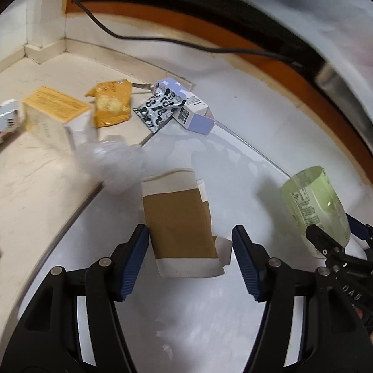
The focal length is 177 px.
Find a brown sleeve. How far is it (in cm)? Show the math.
Location: (180, 227)
Edges: (150, 236), (211, 218)
Span in the image = √((211 − 150)² + (236 − 218)²) = 64 px
Actual span ≈ 4.3 cm
Distance from the camera = focal length × actual span ÷ span in the image = 177 × 4.3 ÷ 64 = 11.9 cm
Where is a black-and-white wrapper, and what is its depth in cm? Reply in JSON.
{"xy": [159, 110], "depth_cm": 22.8}
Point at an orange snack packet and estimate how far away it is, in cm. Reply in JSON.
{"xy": [111, 103], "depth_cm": 19.3}
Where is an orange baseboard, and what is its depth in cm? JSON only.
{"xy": [292, 77], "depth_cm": 18.0}
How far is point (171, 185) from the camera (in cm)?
12.4
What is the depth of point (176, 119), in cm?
25.6
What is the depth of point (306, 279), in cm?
6.2
